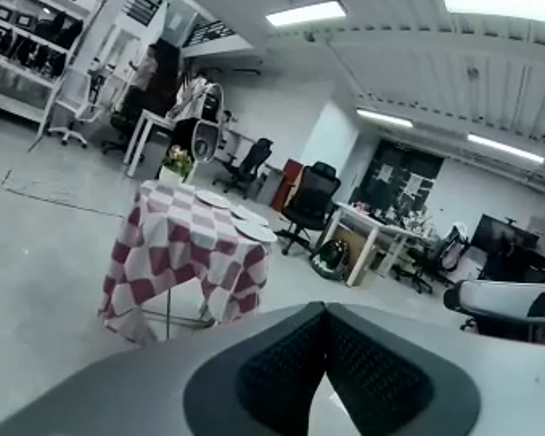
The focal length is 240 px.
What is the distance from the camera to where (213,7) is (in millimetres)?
3107

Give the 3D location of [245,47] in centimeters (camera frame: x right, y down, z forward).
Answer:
(-69.5, -347.4, 436.6)

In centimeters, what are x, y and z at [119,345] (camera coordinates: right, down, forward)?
(-52.6, 43.2, 75.4)

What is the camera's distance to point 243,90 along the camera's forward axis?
5806mm

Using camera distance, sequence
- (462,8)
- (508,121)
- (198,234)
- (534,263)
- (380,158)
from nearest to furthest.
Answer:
(198,234) < (462,8) < (534,263) < (508,121) < (380,158)

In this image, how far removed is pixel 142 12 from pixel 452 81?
29.216 ft

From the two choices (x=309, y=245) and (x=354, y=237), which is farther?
(x=309, y=245)

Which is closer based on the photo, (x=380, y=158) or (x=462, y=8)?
(x=462, y=8)

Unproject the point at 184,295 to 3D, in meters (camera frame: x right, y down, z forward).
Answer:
(-0.525, 0.455, 1.427)

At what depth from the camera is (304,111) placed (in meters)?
4.518

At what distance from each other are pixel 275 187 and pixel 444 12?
3720 millimetres

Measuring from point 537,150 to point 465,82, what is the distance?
1657 mm

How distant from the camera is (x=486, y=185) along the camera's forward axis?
3.697 meters

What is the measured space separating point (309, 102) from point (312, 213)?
2.657 meters

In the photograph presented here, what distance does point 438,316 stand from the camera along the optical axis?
98.40 inches

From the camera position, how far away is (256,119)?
17.523 ft

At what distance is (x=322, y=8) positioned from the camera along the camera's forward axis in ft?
6.044

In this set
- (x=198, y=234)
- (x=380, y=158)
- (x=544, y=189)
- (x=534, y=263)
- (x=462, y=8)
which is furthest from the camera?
(x=380, y=158)

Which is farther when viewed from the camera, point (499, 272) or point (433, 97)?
point (433, 97)

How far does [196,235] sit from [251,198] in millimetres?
3908

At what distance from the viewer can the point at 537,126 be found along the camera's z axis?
194.8cm

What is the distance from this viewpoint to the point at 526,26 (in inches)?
37.02

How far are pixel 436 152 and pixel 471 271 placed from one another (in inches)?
103.77
